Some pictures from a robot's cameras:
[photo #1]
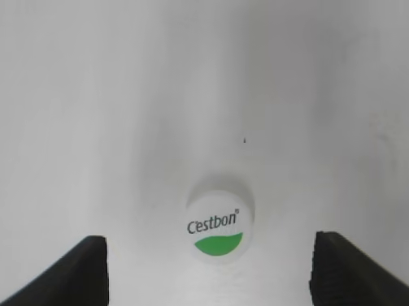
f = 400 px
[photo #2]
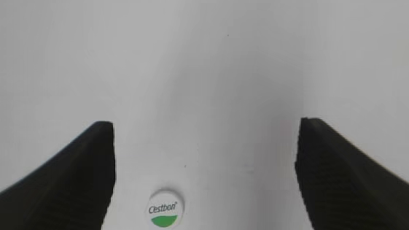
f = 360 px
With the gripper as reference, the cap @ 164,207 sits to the left.
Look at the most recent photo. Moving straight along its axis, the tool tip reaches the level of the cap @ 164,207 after 5 inches.
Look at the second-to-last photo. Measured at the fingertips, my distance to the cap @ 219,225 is 2 inches.
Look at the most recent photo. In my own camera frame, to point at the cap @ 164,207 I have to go down.
